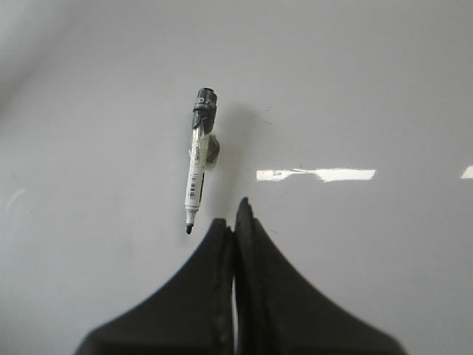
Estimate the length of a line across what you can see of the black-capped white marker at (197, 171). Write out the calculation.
Actual span ≈ 13.7 cm
Opposite edges: (191, 232), (207, 88)
Span in pixels = √((207 - 191)² + (232 - 88)²) = 145 px
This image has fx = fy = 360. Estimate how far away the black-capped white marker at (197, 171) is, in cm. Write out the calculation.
Depth = focal length · actual span / span in pixels = 360 · 13.7 / 145 = 34.0 cm
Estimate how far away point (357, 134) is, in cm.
37.0
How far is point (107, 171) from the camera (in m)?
0.363
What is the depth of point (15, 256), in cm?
35.7
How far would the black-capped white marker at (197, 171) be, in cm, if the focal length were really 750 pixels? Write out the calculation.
Depth = focal length · actual span / span in pixels = 750 · 13.7 / 145 = 70.9 cm
